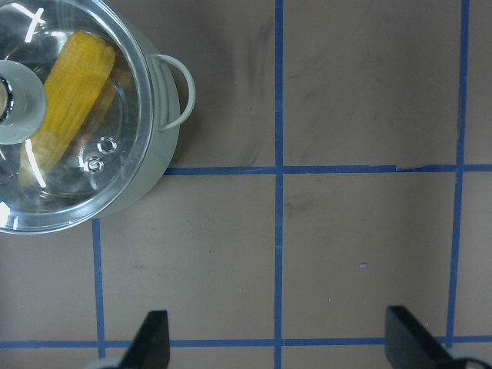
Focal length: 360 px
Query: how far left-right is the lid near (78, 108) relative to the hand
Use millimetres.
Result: Left by 193 mm
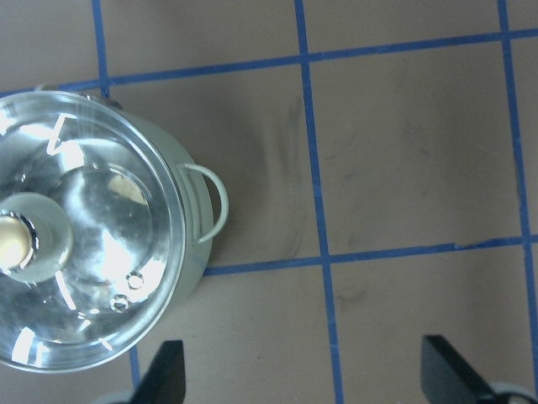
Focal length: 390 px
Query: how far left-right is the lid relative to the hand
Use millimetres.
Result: Left by 196 mm
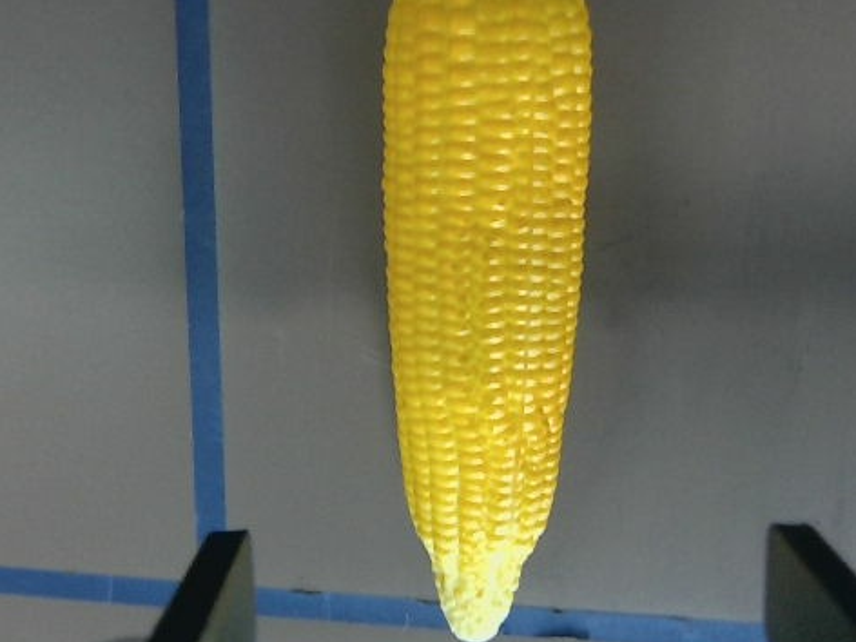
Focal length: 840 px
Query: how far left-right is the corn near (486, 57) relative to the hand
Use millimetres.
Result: Left by 1 mm
